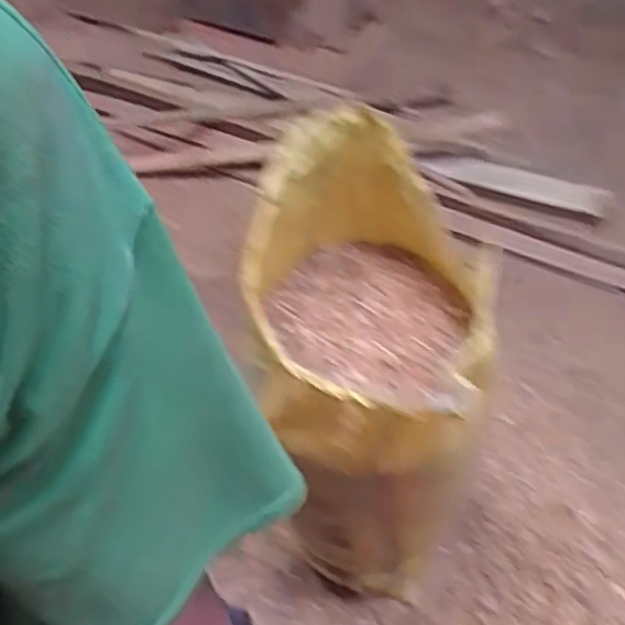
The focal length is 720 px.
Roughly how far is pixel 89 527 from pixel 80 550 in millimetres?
11

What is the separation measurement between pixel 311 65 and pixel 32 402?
1.767 metres

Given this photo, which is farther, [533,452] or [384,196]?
[533,452]

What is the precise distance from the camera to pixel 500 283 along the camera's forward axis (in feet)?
5.643

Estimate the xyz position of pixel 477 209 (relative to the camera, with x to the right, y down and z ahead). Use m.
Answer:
(0.405, -0.253, 1.770)

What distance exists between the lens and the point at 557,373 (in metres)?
1.626

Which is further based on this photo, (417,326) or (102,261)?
(417,326)

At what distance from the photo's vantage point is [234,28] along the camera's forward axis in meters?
1.885

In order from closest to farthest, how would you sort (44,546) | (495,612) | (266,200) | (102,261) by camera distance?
(102,261)
(44,546)
(266,200)
(495,612)

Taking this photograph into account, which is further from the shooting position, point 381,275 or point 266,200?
point 381,275

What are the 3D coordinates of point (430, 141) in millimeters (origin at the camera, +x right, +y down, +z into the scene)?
(304, -440, 1851)

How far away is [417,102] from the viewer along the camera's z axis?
192.2 cm

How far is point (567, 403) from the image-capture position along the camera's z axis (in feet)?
5.208

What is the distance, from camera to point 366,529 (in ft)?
3.415

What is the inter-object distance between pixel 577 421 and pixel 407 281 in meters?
0.751

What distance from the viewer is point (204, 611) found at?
359mm

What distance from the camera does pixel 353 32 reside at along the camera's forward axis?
1917mm

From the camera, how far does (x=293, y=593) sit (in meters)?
1.393

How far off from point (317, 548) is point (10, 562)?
101.0 cm

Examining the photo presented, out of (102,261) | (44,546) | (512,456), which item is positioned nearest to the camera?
(102,261)

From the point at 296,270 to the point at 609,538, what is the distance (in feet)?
2.578

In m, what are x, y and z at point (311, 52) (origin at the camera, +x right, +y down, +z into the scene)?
(-0.001, -0.670, 1.857)

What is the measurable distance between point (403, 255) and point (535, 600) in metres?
0.674
